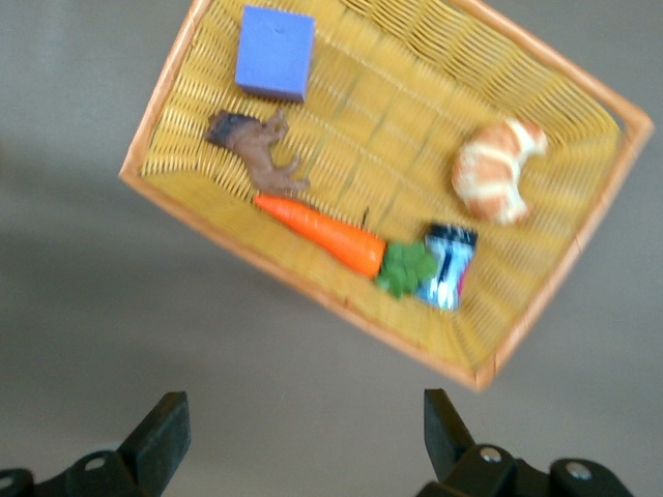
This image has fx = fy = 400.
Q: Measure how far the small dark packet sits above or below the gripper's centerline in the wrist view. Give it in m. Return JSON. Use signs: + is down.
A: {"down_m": -0.020}
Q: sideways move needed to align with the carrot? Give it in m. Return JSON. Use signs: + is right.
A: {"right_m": 0.005}
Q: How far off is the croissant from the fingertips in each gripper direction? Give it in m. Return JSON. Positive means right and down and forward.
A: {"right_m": 0.161, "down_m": -0.107, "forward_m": 0.209}
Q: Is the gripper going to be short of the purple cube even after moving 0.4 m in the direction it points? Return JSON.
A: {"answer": false}
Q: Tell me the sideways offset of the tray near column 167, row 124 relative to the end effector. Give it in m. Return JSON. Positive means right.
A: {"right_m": -0.133}
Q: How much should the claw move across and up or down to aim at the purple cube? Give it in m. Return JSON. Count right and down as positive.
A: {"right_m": -0.036, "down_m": -0.203}
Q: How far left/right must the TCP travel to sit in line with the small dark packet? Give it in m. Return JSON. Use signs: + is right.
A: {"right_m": 0.118}
